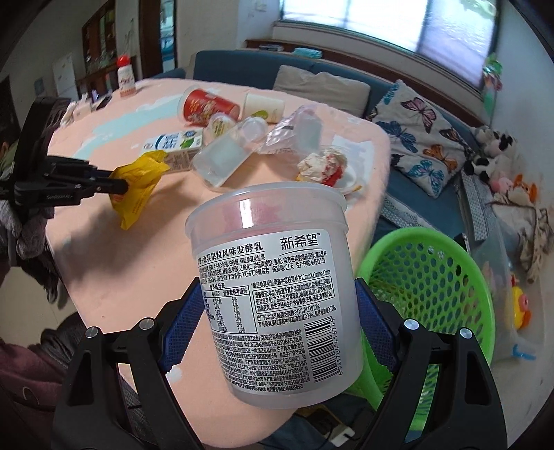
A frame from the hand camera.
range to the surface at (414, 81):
98 cm.
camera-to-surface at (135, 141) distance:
37 cm.
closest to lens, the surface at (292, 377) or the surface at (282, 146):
The surface at (292, 377).
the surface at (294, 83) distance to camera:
109 cm.
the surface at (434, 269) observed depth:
29 cm.
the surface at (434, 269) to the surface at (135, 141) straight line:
64 cm.
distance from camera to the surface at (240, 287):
8 cm.
